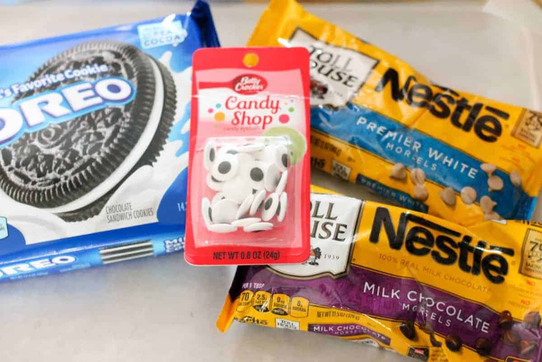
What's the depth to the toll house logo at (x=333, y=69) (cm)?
The depth is 55.5 centimeters.
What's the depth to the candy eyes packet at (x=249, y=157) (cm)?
The depth is 48.8 centimeters.
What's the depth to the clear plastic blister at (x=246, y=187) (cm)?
The depth is 48.0 centimeters.
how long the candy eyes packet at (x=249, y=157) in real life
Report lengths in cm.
Roughly 14.0 centimeters at its longest.
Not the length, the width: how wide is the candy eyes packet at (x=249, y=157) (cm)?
Best guess: 7.8 centimeters.
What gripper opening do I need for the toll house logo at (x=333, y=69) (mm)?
Looks like 51 millimeters.
